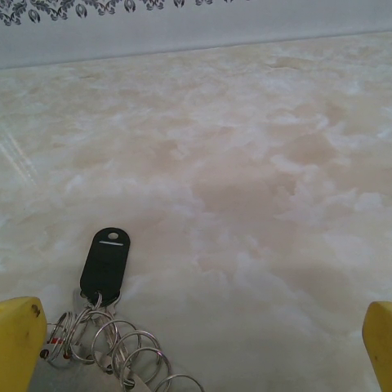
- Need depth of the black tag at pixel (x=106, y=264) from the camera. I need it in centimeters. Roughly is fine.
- 18 centimeters
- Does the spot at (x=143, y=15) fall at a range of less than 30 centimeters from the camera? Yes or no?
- No
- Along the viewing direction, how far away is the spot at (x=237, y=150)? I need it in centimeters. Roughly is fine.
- 25 centimeters
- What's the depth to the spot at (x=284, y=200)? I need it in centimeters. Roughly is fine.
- 21 centimeters
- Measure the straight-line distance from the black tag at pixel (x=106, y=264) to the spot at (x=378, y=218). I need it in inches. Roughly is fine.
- 6 inches
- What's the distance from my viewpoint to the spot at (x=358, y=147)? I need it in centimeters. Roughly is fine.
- 24 centimeters
